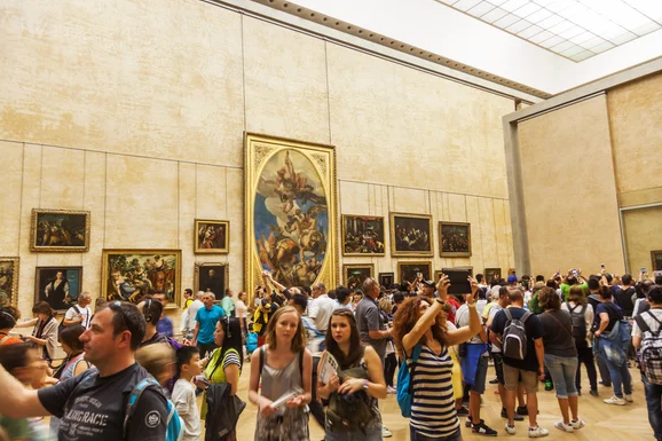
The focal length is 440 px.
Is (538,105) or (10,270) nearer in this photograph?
(10,270)

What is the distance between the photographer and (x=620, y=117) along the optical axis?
1598 centimetres

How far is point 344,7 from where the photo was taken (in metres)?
17.9

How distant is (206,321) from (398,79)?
15.1m

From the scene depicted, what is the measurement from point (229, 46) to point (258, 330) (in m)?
11.3

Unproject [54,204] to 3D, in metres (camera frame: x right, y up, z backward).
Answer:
(-7.25, 0.42, -11.52)

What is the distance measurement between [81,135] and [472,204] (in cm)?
1622

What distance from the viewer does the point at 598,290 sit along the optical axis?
23.8 feet

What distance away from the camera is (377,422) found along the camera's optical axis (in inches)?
116

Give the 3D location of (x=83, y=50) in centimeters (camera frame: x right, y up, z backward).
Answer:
(-707, 483, -1255)

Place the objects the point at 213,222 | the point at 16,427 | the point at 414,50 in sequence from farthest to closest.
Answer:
the point at 414,50, the point at 213,222, the point at 16,427

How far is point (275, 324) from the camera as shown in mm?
3061

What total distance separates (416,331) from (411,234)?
15.6 meters

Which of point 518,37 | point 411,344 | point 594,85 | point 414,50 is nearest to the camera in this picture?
point 411,344

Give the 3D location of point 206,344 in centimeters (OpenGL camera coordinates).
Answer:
(-218, -217, -772)

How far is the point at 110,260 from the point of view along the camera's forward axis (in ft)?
39.5

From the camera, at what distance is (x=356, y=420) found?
2851 millimetres

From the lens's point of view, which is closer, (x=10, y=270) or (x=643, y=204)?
(x=10, y=270)

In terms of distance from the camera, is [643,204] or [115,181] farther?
[643,204]

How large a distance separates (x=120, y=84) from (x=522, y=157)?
15777 mm

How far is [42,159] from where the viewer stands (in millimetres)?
11548

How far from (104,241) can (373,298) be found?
9.05 metres

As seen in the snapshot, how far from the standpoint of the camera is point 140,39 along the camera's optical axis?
44.4ft
